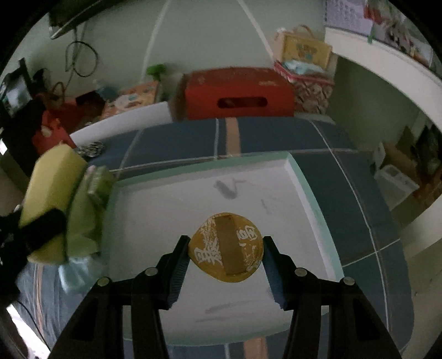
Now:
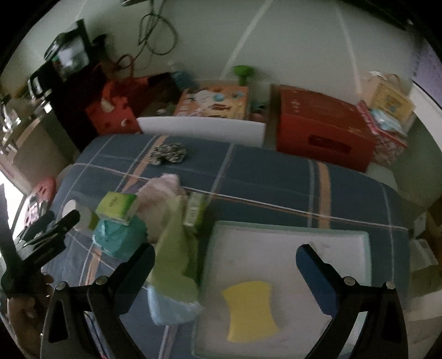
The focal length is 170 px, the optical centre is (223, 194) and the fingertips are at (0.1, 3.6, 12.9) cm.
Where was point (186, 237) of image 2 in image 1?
[93, 207]
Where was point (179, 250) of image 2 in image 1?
[83, 216]
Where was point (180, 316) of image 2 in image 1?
[81, 278]
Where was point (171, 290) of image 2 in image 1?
[71, 251]
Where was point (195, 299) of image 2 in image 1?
[88, 254]
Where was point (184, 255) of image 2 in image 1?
[90, 221]
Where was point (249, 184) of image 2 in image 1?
[153, 151]
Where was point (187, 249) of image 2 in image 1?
[93, 217]
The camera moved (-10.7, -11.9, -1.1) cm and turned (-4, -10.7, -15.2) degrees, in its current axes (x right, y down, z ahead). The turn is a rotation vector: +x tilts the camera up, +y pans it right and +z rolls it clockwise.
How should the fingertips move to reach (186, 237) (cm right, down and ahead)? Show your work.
Same point in image 1: (93, 207)
Lens distortion: too large to triangulate
Estimated depth: about 26.6 cm
Right of the camera: about -6.1 cm
Down from the camera: about 6.9 cm
Offset = (right, down, depth) - fingertips = (-6.1, 6.9, 26.6) - (0.1, 3.6, 12.9) = (-6.2, 3.3, 13.7) cm
Would closing now pinch that exact spot? no
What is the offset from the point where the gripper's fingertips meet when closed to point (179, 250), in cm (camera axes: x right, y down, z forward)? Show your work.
Same point in image 1: (83, 216)
Lens distortion: too large to triangulate
Estimated depth: about 24.1 cm
Right of the camera: about -6.7 cm
Down from the camera: about 8.4 cm
Offset = (right, down, depth) - fingertips = (-6.7, 8.4, 24.1) - (0.1, 3.6, 12.9) = (-6.8, 4.8, 11.2) cm
Would closing now pinch that exact spot? no
